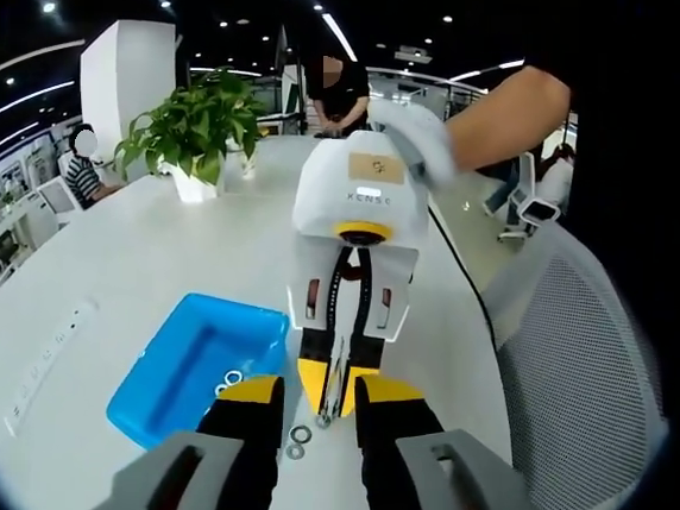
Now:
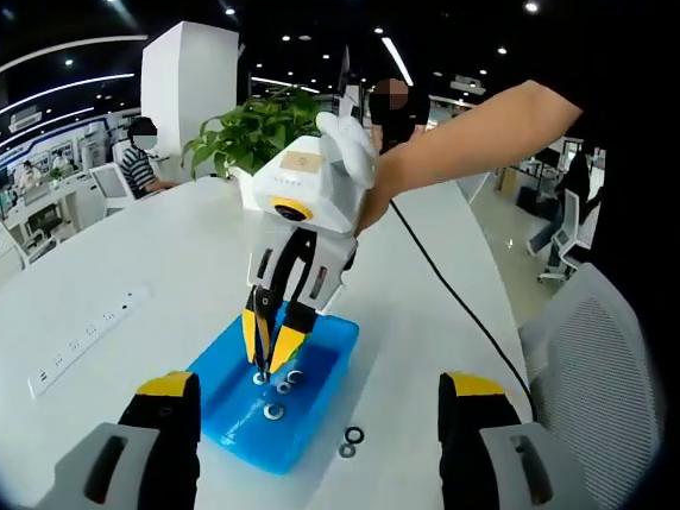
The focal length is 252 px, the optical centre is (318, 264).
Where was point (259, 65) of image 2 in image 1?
[198, 55]
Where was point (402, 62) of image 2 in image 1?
[344, 37]
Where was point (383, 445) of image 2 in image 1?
[335, 441]
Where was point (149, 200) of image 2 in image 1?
[93, 210]
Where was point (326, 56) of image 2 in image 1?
[265, 38]
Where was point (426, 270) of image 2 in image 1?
hidden
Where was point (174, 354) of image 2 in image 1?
[120, 369]
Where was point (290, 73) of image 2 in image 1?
[230, 59]
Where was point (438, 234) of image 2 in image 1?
hidden
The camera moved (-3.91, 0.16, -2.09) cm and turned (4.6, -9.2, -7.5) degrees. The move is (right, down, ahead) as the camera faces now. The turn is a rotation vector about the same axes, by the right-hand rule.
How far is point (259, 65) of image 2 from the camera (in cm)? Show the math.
In image 1: (198, 55)
Lens distortion: too large to triangulate
Estimated depth: about 367.5 cm
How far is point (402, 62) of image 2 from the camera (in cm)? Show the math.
In image 1: (344, 37)
Lens distortion: too large to triangulate
Estimated depth: about 353.9 cm
